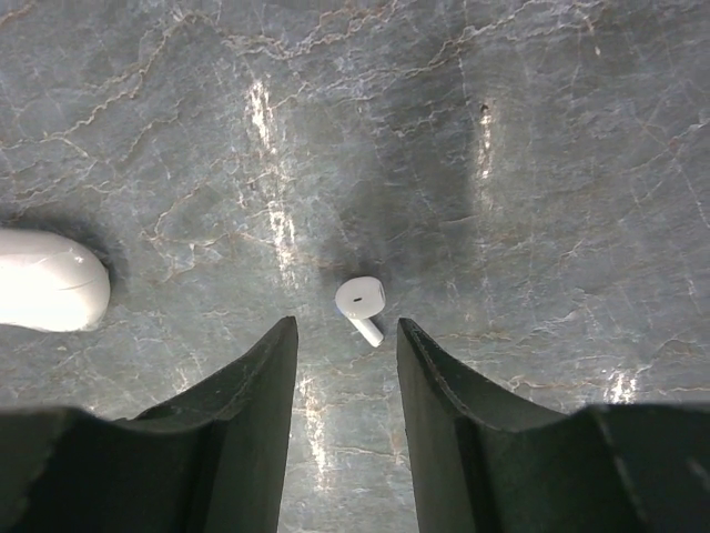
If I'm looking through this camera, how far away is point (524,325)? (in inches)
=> 6.5 in.
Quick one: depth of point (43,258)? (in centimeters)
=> 15.1 cm.
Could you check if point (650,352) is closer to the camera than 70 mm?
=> No.
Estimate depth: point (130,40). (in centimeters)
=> 13.7 cm.
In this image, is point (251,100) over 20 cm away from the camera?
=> No.
